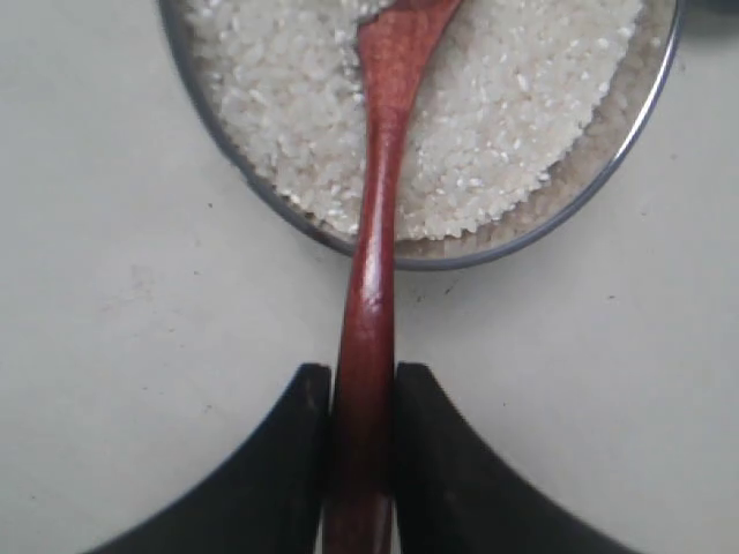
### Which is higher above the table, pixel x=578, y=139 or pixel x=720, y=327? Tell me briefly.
Pixel x=578, y=139 is higher.

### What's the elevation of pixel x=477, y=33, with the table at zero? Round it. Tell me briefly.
It's 5 cm up.

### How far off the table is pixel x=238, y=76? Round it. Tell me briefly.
It's 6 cm up.

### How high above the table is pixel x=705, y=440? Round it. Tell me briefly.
Its height is 0 cm.

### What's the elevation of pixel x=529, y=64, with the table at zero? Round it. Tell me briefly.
It's 5 cm up.

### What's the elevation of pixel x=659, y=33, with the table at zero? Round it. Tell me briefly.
Its height is 6 cm.

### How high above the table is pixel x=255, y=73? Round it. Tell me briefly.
It's 6 cm up.

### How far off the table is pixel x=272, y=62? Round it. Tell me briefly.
It's 6 cm up.

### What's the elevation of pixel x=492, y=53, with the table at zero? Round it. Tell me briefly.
Its height is 5 cm.

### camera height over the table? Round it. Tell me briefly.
The camera is at 18 cm.

